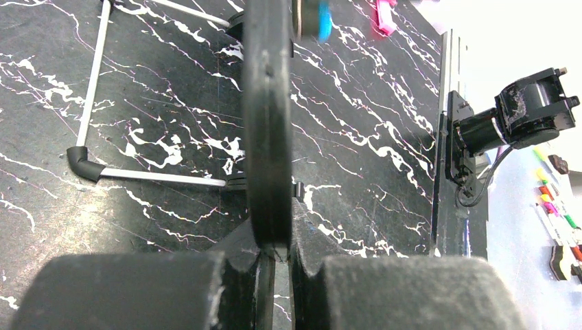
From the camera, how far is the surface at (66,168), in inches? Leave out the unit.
7.2
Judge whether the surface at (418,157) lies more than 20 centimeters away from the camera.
yes
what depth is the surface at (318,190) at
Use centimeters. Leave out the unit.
29.1
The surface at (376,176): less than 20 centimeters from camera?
no
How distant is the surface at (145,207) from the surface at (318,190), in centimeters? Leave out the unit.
15.6
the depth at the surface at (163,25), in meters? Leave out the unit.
0.251
